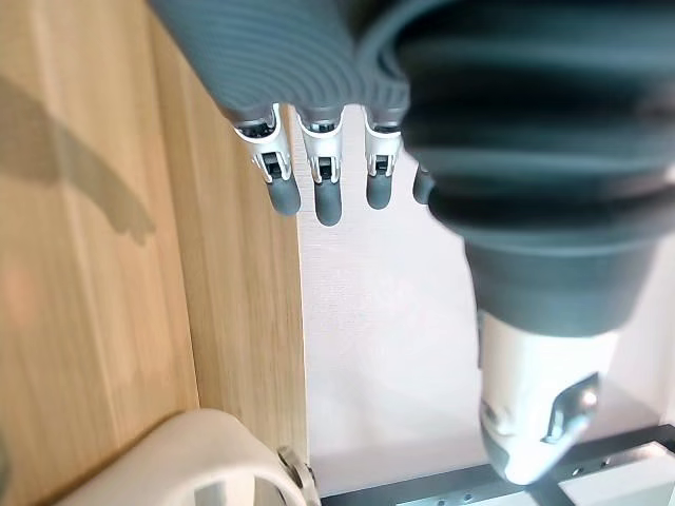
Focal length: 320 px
Input: Is distance camera to pixel (x=533, y=424) smaller than 0.1 m?
(a) No
(b) Yes
Output: b
Input: How far away does pixel (x=70, y=203) sit from the point where this was shot?
(a) 0.030 m
(b) 0.016 m
(c) 0.102 m
(d) 0.055 m
Output: c
Input: Find the depth of pixel (x=623, y=180).
(a) 0.027 m
(b) 0.045 m
(c) 0.075 m
(d) 0.125 m
Output: b
Input: Which of these two is further from the camera: pixel (x=547, y=454), pixel (x=61, y=339)?
(a) pixel (x=61, y=339)
(b) pixel (x=547, y=454)
Output: a
Input: Distance of pixel (x=29, y=489) from the lens?
(a) 0.091 m
(b) 0.472 m
(c) 0.273 m
(d) 0.158 m
Output: a
Input: Estimate the distance between the camera and pixel (x=256, y=146).
(a) 0.234 m
(b) 0.114 m
Output: b
